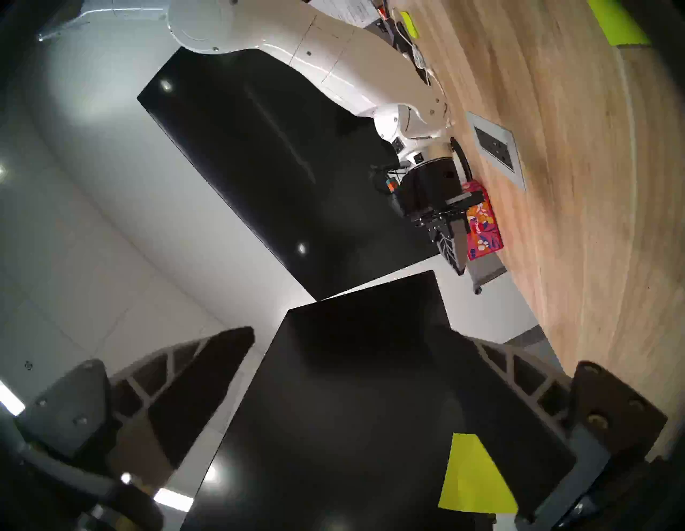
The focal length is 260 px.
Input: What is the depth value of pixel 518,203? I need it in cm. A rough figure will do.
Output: I'd say 51 centimeters.
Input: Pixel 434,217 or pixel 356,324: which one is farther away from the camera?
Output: Pixel 356,324 lies farther out.
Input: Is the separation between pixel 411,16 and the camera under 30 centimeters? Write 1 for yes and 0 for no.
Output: 0
